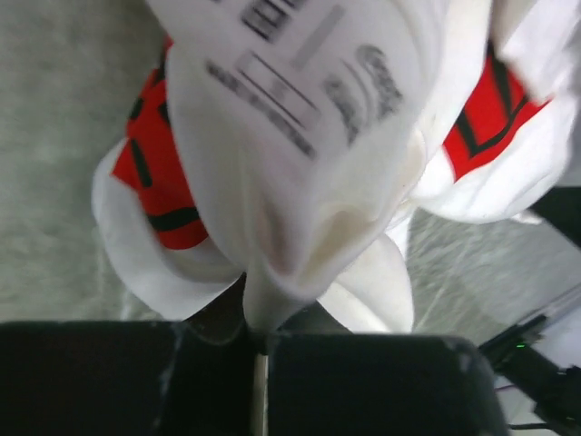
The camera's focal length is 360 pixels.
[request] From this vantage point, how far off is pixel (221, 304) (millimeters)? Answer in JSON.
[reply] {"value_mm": 91}
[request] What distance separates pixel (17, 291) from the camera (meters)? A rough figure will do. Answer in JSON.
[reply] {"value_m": 0.14}
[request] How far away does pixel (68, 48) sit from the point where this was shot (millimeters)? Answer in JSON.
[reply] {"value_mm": 114}
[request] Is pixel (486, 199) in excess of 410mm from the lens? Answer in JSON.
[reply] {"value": false}
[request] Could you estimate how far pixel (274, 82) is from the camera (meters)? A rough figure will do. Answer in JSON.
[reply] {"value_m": 0.08}
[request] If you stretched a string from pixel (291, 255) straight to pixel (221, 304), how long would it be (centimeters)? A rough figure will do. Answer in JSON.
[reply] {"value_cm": 2}
